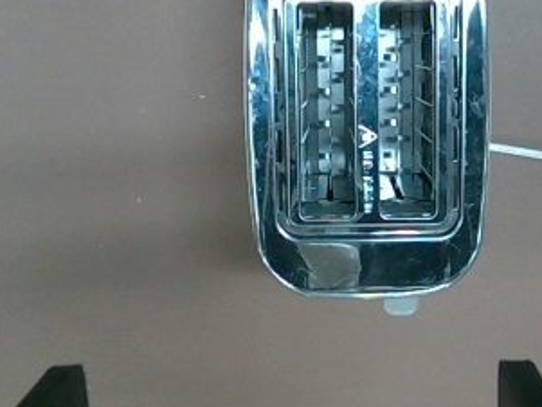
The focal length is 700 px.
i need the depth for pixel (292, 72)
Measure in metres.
Close to 0.432 m.
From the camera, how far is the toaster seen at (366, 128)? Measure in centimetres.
Depth: 43.5 cm.
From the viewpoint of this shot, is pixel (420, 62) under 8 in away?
Nope.
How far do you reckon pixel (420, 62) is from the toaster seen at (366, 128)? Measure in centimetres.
Straight line: 6.8 cm.
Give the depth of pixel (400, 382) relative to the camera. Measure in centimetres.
About 66.1 cm from the camera.
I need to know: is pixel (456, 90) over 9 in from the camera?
Yep.
